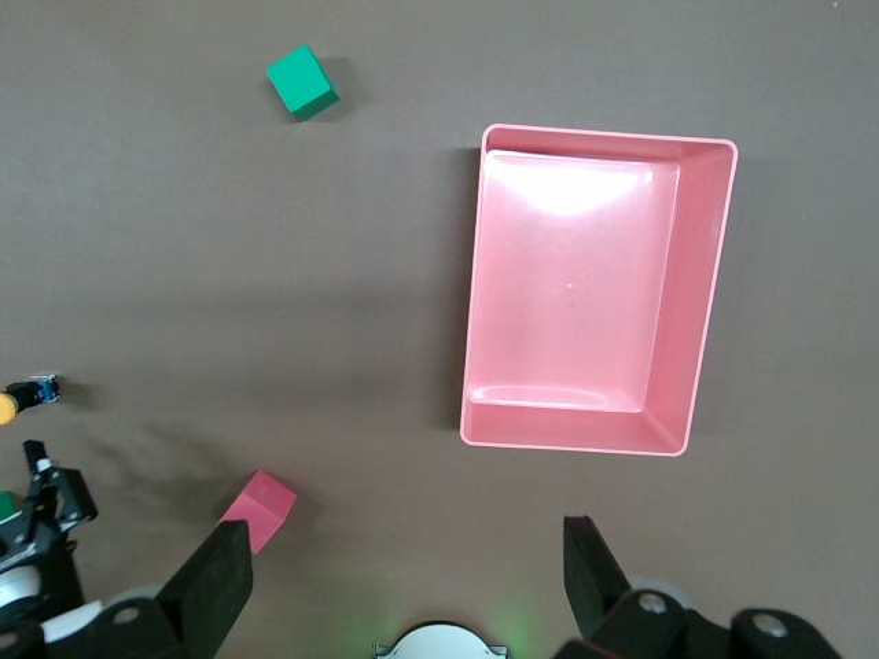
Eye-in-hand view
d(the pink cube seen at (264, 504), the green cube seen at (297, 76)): 47.9 cm
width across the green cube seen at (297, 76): 5.0 cm
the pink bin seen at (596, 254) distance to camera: 61.4 cm
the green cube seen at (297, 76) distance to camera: 52.6 cm
